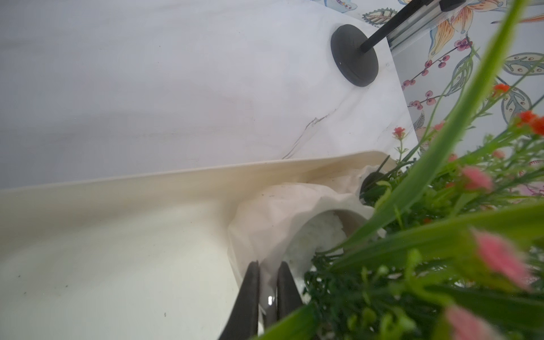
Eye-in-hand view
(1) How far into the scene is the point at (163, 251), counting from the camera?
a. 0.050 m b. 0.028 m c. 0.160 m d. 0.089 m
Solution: c
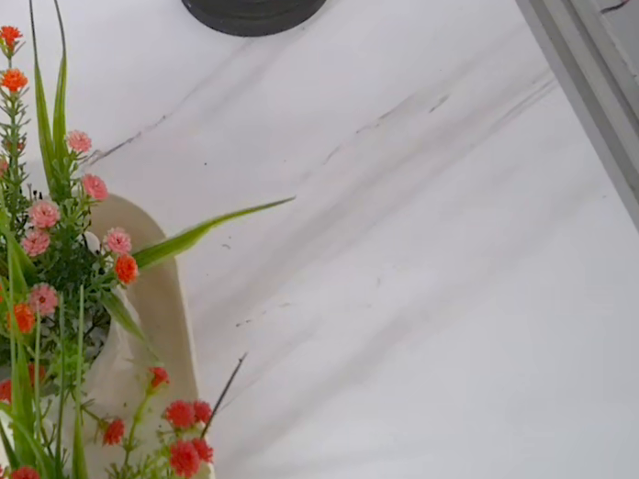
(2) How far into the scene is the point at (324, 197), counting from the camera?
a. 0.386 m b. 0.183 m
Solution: a
